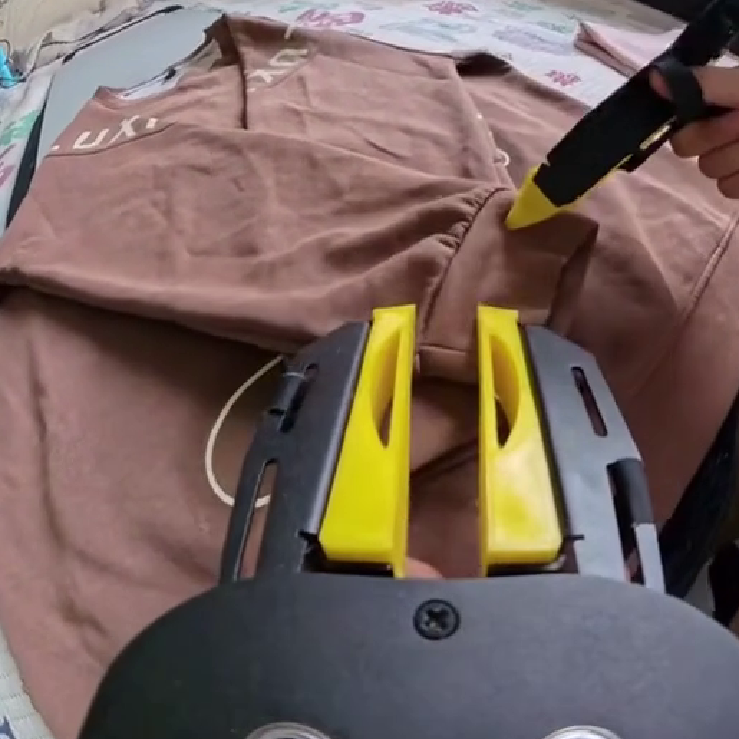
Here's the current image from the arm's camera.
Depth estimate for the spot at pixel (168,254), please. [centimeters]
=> around 30.7 cm
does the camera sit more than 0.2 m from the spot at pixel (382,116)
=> yes
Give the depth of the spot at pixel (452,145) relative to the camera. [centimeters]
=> around 35.2 cm
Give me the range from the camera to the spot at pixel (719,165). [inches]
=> around 5.8 in
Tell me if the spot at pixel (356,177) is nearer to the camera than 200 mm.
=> no
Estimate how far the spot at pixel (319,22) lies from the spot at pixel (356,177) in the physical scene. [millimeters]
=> around 785 mm
